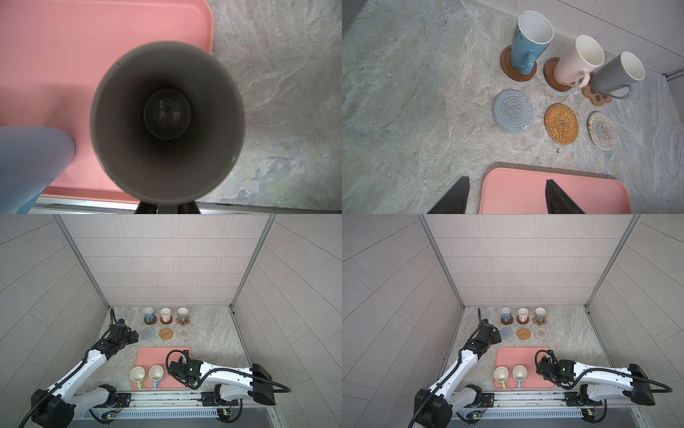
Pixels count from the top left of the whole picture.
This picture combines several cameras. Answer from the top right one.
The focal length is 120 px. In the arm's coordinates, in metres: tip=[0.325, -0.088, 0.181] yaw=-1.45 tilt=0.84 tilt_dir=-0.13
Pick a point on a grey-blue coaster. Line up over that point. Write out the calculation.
Grey-blue coaster: at (512, 111)
Going straight down, the gripper lands at: (483, 169)
Offset right in the picture ≈ 0.063 m
Offset up in the picture ≈ 0.123 m
Picture right, in the arm's axes = (cos(yaw), sin(yaw)) = (cos(-1.45), sin(-1.45)) = (0.121, -0.993)
Picture up, in the arm's axes = (-sin(yaw), cos(yaw)) = (0.993, 0.121)
Move = offset right × picture right + offset up × picture up = 0.063 × (0.121, -0.993) + 0.123 × (0.993, 0.121) = (0.130, -0.048) m
Goal = tip + move = (0.325, -0.088) + (0.130, -0.048) = (0.455, -0.136) m
Length of the move = √(0.130² + (-0.048)²) = 0.139 m
Lined up already (within 0.02 m)? 0.139 ≥ 0.02, so no
